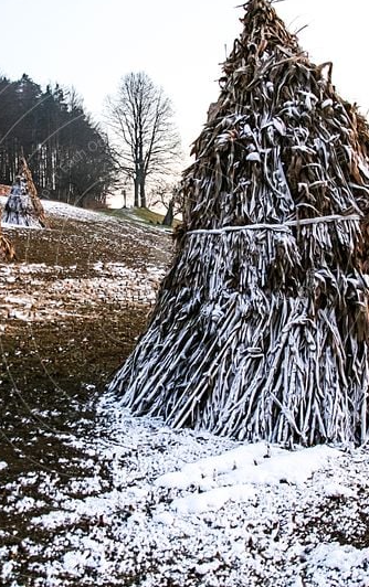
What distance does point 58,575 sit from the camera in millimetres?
2514

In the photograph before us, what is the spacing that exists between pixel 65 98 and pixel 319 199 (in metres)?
8.63

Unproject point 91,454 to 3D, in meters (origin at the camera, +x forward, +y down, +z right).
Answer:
(3.72, 1.01, -0.59)

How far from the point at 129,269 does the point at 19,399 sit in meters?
9.46

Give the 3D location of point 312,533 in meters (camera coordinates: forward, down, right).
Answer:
(2.90, 1.17, 0.62)

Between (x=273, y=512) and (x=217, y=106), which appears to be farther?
(x=217, y=106)

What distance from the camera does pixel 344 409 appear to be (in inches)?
155

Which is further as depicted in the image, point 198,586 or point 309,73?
point 309,73

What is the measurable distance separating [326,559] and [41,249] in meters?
13.8

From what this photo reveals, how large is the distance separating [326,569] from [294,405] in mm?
1410

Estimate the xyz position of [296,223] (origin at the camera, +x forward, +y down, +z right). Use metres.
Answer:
(4.06, -0.48, 0.76)

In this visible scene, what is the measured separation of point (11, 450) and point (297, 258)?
88.5 inches

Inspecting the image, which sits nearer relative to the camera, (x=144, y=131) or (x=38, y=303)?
(x=144, y=131)

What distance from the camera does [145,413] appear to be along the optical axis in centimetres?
435

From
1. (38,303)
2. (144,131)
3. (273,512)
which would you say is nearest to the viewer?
(273,512)

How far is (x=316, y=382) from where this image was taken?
3956mm

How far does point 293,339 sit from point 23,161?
54.7 feet

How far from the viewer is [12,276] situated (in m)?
11.4

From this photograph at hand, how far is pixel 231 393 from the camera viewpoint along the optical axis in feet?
13.4

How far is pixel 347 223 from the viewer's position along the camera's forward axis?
4.03 m

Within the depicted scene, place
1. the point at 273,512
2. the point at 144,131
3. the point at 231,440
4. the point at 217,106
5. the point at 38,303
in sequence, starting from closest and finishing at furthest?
the point at 273,512
the point at 231,440
the point at 217,106
the point at 144,131
the point at 38,303

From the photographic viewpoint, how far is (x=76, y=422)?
4.24 meters

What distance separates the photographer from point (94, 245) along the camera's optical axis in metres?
17.6
